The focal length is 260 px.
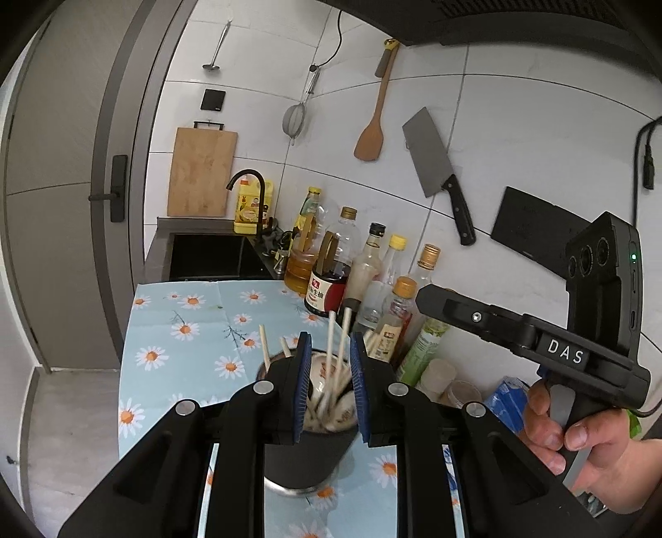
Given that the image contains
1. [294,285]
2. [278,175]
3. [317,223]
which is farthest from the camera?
[278,175]

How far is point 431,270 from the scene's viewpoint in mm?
415

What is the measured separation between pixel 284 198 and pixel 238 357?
78.0 centimetres

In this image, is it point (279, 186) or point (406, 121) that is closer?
point (406, 121)

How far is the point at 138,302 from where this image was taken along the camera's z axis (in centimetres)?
45.2

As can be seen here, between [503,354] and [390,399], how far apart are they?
36.6 cm

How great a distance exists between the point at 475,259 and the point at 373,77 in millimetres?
560

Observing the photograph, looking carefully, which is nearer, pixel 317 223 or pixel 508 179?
pixel 508 179

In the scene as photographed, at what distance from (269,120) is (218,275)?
699 millimetres

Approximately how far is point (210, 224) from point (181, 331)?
0.663 metres

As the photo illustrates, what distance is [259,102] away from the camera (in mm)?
842

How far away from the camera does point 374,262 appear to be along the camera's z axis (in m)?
0.518

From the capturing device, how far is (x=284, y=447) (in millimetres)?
180

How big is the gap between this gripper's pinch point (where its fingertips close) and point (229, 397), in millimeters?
299

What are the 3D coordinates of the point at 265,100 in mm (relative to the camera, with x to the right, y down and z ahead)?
(-277, -731, 849)

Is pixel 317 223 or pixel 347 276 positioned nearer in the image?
pixel 347 276

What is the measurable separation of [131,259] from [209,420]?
1.177m

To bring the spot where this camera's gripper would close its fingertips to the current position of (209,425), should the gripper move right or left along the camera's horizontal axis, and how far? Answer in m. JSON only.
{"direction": "left", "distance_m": 0.040}

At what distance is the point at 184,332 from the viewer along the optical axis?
429mm

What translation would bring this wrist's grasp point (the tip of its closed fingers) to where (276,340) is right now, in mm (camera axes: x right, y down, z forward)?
(-112, 92, 362)

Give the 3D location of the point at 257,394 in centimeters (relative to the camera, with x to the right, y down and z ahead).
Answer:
(-2.5, 3.8, 7.5)

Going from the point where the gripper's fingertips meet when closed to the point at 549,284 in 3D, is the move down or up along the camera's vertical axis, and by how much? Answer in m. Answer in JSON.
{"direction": "up", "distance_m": 0.023}

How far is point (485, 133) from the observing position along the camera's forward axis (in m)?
0.329

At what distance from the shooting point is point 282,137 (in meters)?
0.971

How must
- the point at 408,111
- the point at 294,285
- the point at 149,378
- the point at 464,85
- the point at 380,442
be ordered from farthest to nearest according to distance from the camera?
the point at 294,285 > the point at 408,111 > the point at 464,85 > the point at 149,378 > the point at 380,442

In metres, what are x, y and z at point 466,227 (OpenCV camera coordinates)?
(0.217, -0.081, 0.371)

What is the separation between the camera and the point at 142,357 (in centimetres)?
33.6
